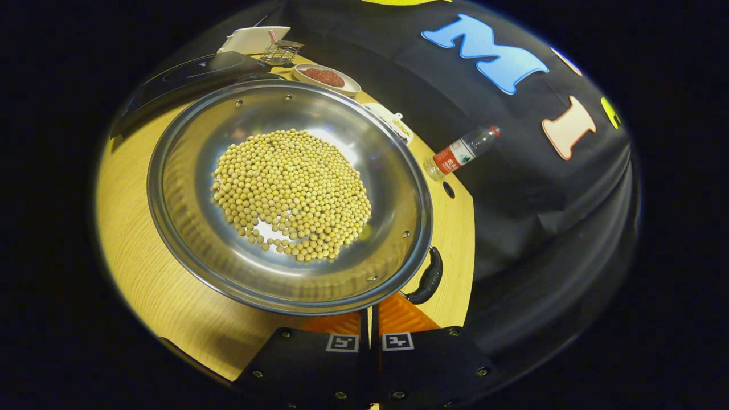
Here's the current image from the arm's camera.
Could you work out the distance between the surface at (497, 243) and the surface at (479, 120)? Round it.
50 cm
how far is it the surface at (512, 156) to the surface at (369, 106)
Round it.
47 cm
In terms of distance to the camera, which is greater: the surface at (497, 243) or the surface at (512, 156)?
the surface at (497, 243)
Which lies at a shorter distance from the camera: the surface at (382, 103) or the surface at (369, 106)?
the surface at (369, 106)
